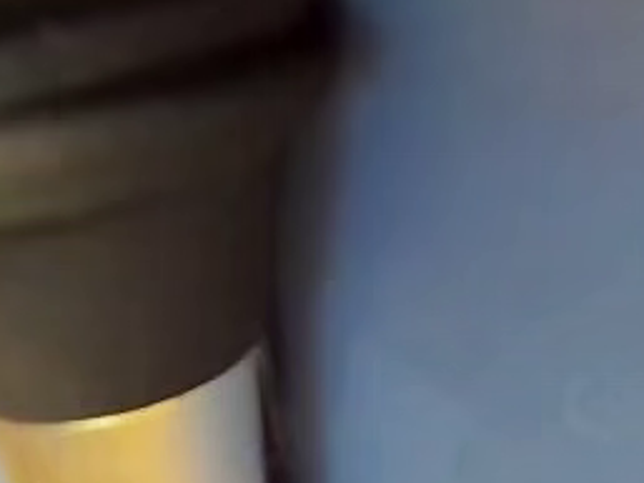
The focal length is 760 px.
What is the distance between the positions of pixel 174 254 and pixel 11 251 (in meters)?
0.02

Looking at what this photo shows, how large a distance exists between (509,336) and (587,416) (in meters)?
0.01

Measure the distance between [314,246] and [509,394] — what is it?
0.100ft

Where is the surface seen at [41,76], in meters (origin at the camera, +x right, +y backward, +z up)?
(-0.024, -0.066, 0.014)

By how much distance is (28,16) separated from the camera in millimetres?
64

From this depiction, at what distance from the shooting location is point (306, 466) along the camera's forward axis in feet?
0.37

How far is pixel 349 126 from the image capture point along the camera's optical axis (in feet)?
0.25

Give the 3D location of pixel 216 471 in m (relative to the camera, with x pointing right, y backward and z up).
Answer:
(-0.013, -0.096, -0.030)

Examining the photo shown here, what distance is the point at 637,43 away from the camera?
7.4cm

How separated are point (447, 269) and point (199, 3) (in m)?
0.04

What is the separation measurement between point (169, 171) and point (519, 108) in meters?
0.04

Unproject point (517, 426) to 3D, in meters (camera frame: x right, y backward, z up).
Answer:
(0.025, -0.093, -0.023)

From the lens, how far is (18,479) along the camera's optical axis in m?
0.09

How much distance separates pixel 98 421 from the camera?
0.09 metres

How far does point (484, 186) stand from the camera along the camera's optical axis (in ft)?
0.27

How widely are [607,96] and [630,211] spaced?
1.2cm

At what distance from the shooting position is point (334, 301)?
0.320 ft

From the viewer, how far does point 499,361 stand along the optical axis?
9.1 cm
